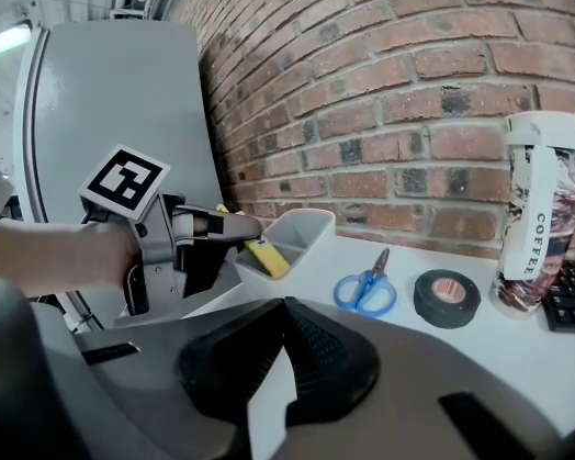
From the camera, how far is pixel (x=146, y=258)? Answer in centimeters. No need to be exact.
11cm

Measure how far pixel (x=146, y=258) and pixel (x=397, y=80) are from each other. Answer in centimeters. No need to be exact.
37cm

In terms of depth, which comes first from the camera: pixel (x=251, y=305) or pixel (x=397, y=80)?
pixel (x=251, y=305)

From where this photo was taken, how far away is pixel (x=330, y=321)? Answer in centimeters. No need to be exact.
8cm

the depth at pixel (x=263, y=177)? Answer in centimeters. No need to be exact.
44cm

Can you measure pixel (x=251, y=305) to pixel (x=330, y=321)? Answer in centimeters. No need to be exact.
5cm

